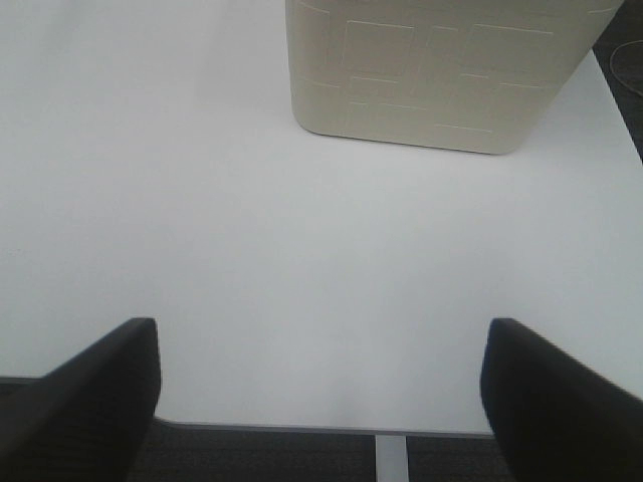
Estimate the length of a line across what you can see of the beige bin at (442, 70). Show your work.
Actual size ≈ 21.6 cm
Edges: (289, 77), (570, 77)
Apparent size = 570 - 289 = 281 px
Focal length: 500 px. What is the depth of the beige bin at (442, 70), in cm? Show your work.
Depth = focal length · actual size / apparent size = 500 · 21.6 / 281 = 38.4 cm
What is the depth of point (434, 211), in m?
0.427
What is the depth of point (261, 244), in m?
0.402
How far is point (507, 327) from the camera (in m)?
0.110
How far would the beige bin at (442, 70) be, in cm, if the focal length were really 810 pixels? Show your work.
Depth = focal length · actual size / apparent size = 810 · 21.6 / 281 = 62.3 cm
